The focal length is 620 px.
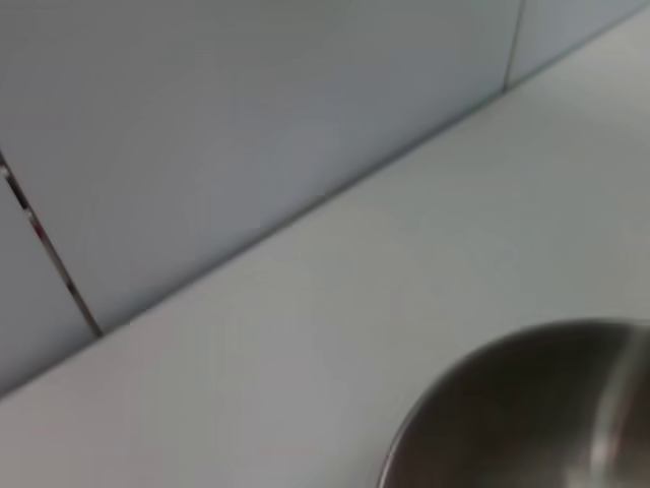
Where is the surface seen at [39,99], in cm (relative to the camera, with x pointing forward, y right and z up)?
(30.0, -13.4, 7.1)

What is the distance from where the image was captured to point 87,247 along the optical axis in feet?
1.210

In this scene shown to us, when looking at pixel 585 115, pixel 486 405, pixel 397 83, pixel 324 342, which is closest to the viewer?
pixel 486 405

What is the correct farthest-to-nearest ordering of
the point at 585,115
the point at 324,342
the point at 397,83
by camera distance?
the point at 585,115 > the point at 397,83 > the point at 324,342

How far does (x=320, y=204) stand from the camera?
1.568 feet

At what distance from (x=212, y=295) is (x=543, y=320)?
21.6 centimetres

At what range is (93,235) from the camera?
1.203 feet

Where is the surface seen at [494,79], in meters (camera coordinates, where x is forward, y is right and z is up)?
(0.535, 0.151, 0.143)

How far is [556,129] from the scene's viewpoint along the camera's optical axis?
518 mm

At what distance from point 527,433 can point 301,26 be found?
0.257 metres

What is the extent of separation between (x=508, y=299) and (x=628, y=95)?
26.0 centimetres

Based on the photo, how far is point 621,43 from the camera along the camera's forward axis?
599mm

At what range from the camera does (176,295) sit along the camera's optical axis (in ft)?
1.399

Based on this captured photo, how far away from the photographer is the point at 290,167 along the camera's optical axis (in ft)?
1.426

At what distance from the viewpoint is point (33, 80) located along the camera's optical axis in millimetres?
293

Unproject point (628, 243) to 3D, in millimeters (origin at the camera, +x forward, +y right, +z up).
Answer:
(430, 213, 2)

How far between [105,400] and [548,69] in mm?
472

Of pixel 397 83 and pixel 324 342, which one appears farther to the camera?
pixel 397 83

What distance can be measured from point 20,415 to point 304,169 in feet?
0.786

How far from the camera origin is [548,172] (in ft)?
1.589

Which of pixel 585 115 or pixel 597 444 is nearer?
pixel 597 444

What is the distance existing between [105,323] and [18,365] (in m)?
0.056

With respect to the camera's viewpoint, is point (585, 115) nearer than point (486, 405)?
No
